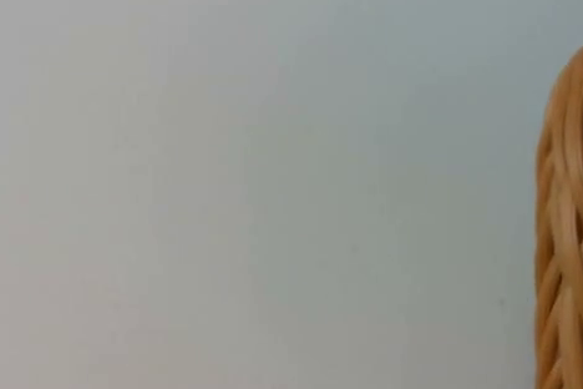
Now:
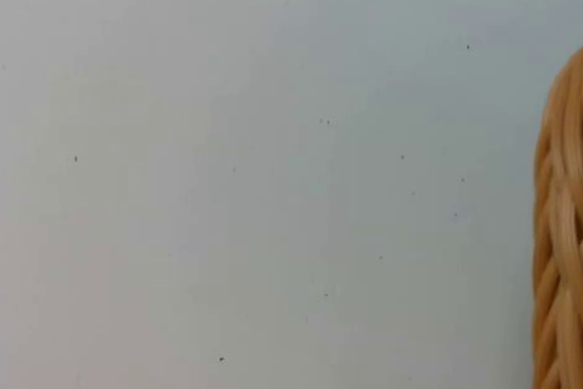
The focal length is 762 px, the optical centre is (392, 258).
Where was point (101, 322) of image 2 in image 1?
out of view
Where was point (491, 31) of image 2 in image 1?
[509, 289]
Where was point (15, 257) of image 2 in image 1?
out of view
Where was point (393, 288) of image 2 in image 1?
out of view
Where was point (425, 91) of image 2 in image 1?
[442, 371]
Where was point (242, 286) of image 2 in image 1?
out of view
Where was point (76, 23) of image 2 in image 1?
[76, 383]
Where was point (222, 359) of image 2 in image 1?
out of view
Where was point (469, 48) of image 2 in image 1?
[486, 312]
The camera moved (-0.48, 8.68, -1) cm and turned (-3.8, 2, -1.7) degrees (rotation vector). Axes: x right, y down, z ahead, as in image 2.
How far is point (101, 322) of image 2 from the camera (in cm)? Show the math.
Same point in image 1: out of view, so can't triangulate
Depth by eye ≈ 21.2 cm
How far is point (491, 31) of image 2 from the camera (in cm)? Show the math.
Same point in image 1: (509, 289)
Lens distortion: small
Corrected for the turn = (509, 289) rotated by (3.8, -2, 1.7) degrees = (482, 241)
Shift in y = 241 - 31 = 210 px
Pixels from centre = 241 - 258 = -17 px
Depth = (focal length * move down - pixels from centre * move ahead) / shift = (762 * 8.68 - (-17) * (-1)) / 210 = (6614.16 - 17) / 210 = 6597.16 / 210 = 31.4 cm
